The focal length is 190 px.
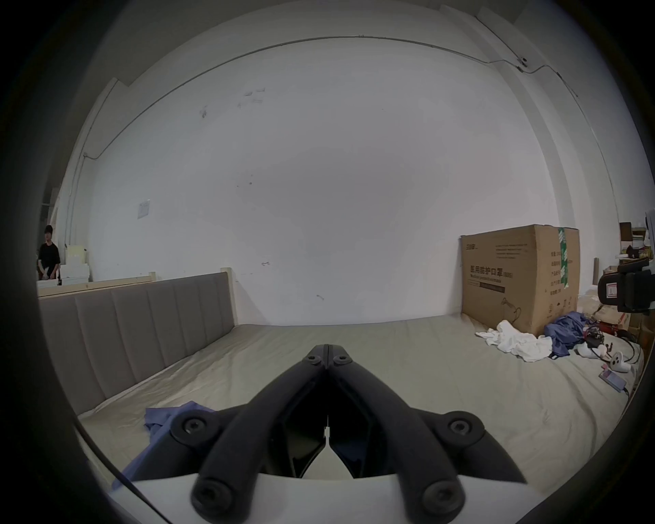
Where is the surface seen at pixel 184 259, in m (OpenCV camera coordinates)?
(-1.122, -0.023, 1.251)

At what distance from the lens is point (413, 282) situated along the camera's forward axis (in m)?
1.100

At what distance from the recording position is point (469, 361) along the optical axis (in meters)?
0.515

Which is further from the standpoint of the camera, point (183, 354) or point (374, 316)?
point (374, 316)

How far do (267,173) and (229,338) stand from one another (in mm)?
1055

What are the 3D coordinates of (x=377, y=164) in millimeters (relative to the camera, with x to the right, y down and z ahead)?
(311, -623, 1099)

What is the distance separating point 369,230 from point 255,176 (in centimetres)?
84.4

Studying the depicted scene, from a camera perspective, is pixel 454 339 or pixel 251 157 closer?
pixel 454 339

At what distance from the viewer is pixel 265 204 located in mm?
1174

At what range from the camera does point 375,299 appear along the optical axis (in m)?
1.125

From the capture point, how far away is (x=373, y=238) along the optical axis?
3.667 ft

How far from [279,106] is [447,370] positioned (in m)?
1.870

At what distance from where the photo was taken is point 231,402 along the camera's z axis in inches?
16.78

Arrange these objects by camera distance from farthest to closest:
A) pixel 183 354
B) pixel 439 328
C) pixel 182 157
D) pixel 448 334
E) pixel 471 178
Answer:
pixel 182 157, pixel 471 178, pixel 439 328, pixel 448 334, pixel 183 354

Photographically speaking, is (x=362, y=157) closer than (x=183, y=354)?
No

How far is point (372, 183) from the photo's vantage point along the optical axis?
1.107 meters

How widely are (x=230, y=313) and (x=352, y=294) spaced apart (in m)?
0.784

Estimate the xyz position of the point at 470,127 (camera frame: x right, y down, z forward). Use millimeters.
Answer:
(1137, -1080, 1002)

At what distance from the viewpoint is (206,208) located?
1219 mm

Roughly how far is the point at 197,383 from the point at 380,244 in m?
1.120

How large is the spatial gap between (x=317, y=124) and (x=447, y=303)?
148.3 cm

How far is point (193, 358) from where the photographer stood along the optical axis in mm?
656

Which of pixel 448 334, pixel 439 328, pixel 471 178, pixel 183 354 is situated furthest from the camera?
pixel 471 178
